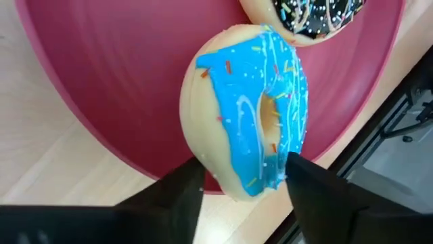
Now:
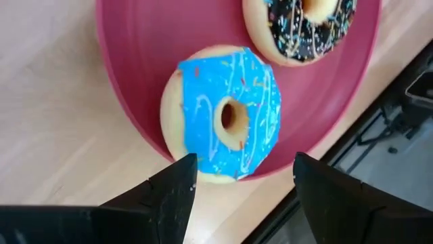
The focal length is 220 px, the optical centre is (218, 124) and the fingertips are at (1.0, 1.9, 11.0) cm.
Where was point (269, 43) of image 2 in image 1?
[270, 15]
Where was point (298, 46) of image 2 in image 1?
[308, 16]
